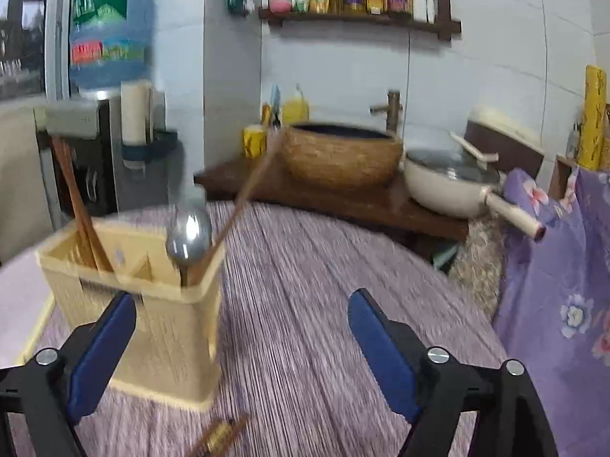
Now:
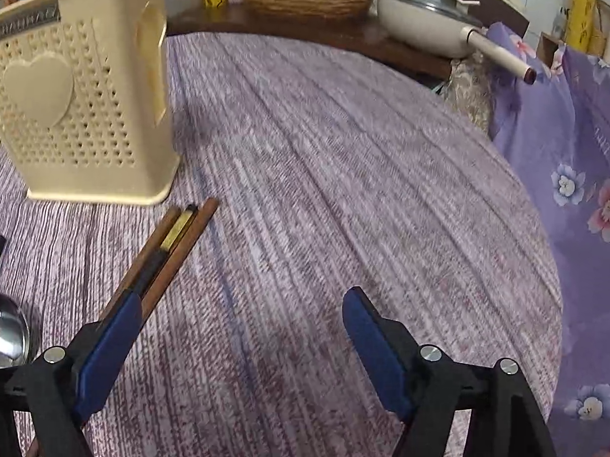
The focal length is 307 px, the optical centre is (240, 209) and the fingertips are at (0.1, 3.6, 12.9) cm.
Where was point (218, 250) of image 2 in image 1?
[247, 451]
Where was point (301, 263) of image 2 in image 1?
out of view
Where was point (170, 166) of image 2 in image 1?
[214, 377]
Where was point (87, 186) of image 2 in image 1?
[149, 388]
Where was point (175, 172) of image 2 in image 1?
[218, 382]
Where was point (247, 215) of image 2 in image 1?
[270, 426]
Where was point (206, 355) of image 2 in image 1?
out of view
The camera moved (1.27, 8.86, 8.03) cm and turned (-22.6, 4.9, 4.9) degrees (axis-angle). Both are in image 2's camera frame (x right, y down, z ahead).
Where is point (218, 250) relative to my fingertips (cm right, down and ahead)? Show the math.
Same point in image 1: (247, 451)
Lens distortion: too large to triangulate
Estimated depth: about 18.5 cm
Right of the camera = (x - centre x) * depth / focal length = (218 - 240) * 18.5 / 307 = -1.3 cm
Down from the camera = (y - centre y) * depth / focal length = (250 - 209) * 18.5 / 307 = 2.5 cm
From the fingertips = (right, down, depth) - fingertips = (-1.3, 2.5, 18.5) - (0.1, 3.6, 12.9) = (-1.4, -1.1, 5.6) cm
Between the fingers? no
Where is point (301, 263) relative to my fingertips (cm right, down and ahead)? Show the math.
Same point in image 1: out of view, so can't triangulate
Estimated depth: about 17.7 cm
Right of the camera = (x - centre x) * depth / focal length = (301 - 240) * 17.7 / 307 = 3.5 cm
Down from the camera = (y - centre y) * depth / focal length = (263 - 209) * 17.7 / 307 = 3.1 cm
From the fingertips = (right, down, depth) - fingertips = (3.5, 3.1, 17.7) - (0.1, 3.6, 12.9) = (3.4, -0.5, 4.8) cm
Between the fingers? no
